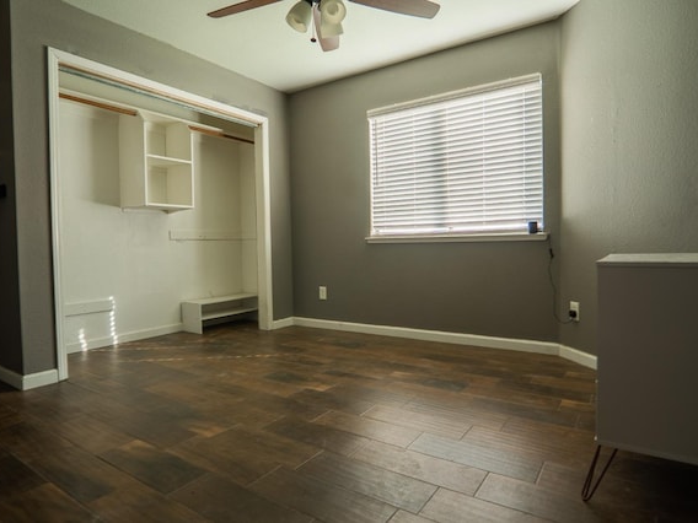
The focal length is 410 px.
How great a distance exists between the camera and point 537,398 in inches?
83.2

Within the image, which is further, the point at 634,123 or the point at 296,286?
the point at 296,286

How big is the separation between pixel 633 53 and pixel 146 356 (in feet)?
12.4

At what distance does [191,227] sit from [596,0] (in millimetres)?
3826

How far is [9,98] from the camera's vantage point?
2392 mm

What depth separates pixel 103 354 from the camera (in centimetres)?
324

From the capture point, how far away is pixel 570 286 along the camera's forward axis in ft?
9.13

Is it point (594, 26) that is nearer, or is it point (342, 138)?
point (594, 26)

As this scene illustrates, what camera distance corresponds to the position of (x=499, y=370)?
260 cm

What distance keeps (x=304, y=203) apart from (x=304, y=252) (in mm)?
508

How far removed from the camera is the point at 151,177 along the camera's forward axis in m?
3.87

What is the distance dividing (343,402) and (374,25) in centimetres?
256

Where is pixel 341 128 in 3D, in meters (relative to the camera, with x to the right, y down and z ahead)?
(-0.08, -1.28, 3.92)

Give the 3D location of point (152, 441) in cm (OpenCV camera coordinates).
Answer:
(-83, 76, 174)

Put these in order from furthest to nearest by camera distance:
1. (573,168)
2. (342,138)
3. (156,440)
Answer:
(342,138) → (573,168) → (156,440)

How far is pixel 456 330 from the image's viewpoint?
334 cm

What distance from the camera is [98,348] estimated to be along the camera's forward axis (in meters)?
3.44

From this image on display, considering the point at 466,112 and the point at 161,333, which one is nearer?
the point at 466,112

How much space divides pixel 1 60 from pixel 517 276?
362 cm

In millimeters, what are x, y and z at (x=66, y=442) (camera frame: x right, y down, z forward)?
(-1191, 766, 1744)

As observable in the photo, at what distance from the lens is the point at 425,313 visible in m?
3.49

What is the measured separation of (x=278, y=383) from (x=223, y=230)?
256 cm

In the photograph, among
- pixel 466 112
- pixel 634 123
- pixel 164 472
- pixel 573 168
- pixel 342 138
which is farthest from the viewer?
pixel 342 138
